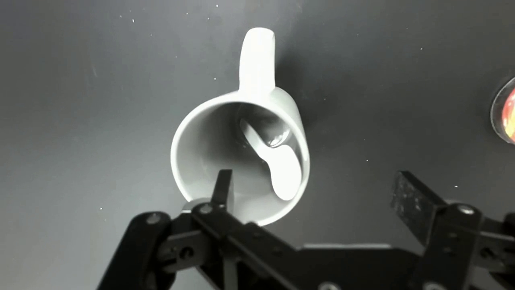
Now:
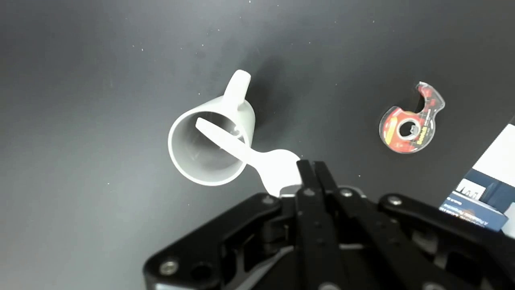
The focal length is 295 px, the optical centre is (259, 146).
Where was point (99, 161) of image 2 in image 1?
[87, 179]
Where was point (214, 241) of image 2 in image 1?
on the gripper
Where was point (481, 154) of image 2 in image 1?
out of view
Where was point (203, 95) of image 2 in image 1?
[221, 80]
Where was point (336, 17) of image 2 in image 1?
out of view
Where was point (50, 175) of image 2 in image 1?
[29, 199]
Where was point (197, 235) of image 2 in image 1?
on the gripper
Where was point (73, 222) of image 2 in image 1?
[61, 259]
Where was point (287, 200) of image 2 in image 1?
on the gripper
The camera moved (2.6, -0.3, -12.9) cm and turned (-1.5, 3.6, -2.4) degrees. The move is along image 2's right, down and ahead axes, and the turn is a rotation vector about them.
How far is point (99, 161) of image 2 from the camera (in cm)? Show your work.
In image 1: (87, 179)
Lens distortion: small
Corrected for the turn = (87, 179) rotated by (1.5, -3.6, 2.4) degrees = (60, 164)
Disparity in x = 60 - 99 = -39 px
Pixels from centre = 60 - 259 = -199 px
Depth = (focal length · move right - pixels from centre · move ahead) / disparity = (295 · 2.6 - (-199) · (-12.9)) / (-39) = (767 - 2567.1) / (-39) = -1800.1 / (-39) = 46.2 cm
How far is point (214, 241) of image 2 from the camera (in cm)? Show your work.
In image 1: it moves with the camera, so can't triangulate
Depth by eye ≈ 9.6 cm
